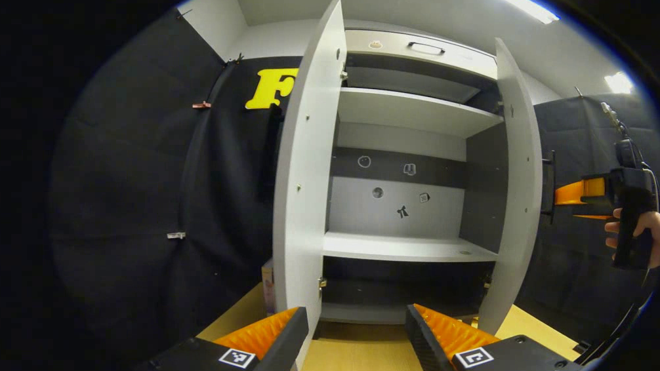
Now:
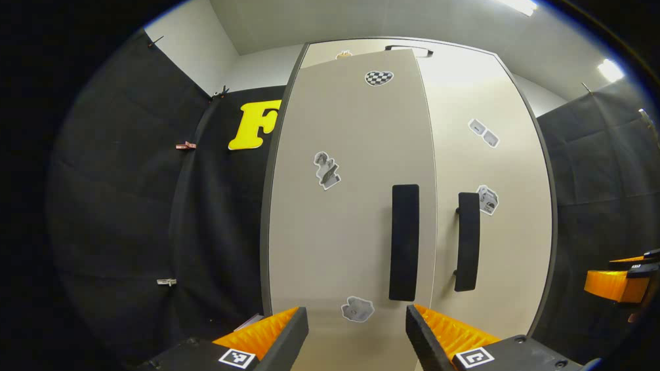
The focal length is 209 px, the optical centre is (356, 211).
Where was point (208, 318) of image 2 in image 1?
[214, 272]
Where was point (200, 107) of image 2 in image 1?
[216, 71]
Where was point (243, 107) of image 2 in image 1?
[260, 72]
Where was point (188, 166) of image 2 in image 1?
[203, 124]
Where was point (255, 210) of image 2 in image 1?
[269, 164]
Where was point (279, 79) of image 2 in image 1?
[294, 50]
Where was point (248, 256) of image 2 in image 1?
[259, 206]
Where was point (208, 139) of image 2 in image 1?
[224, 100]
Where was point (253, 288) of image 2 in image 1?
[262, 235]
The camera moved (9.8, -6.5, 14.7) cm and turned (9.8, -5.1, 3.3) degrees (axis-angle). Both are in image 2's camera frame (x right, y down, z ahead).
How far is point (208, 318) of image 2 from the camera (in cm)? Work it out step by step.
Same point in image 1: (214, 272)
Lens distortion: too large to triangulate
Estimated depth ≈ 72.2 cm
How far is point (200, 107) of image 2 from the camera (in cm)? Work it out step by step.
Same point in image 1: (216, 71)
Lens distortion: too large to triangulate
Estimated depth ≈ 79.0 cm
